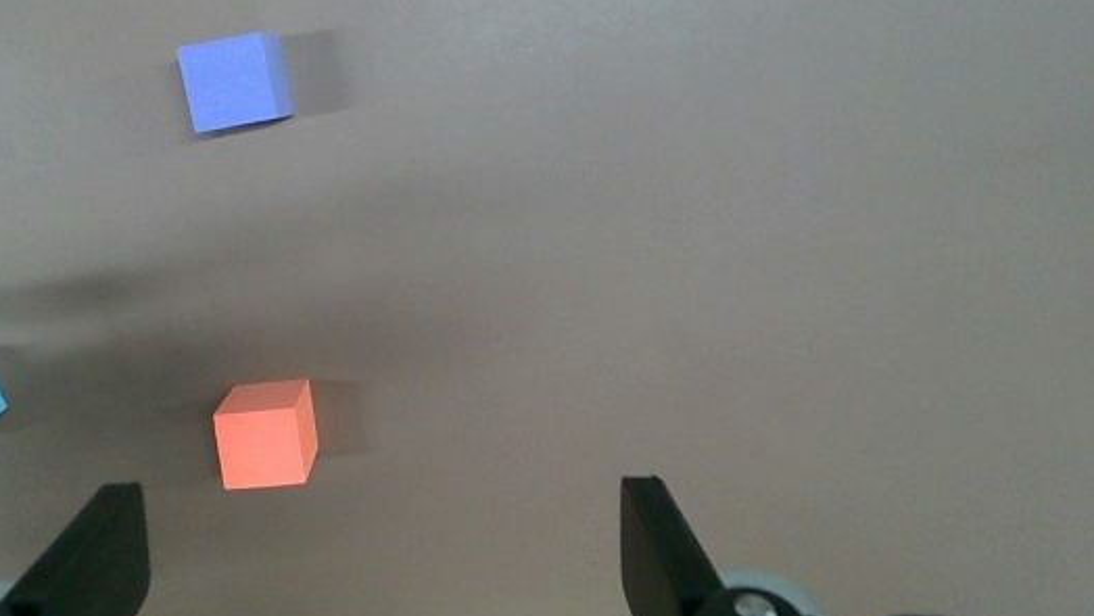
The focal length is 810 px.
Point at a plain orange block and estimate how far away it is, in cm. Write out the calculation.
Location: (262, 420)
Opposite edges: (260, 385), (270, 485)
Apparent size = √((270 − 260)² + (485 − 385)²) = 100 px
Real size ≈ 7.5 cm
Depth = focal length × real size ÷ apparent size = 810 × 7.5 ÷ 100 = 60.8 cm
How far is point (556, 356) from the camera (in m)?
0.645
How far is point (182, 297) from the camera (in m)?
0.644
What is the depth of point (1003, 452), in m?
0.650
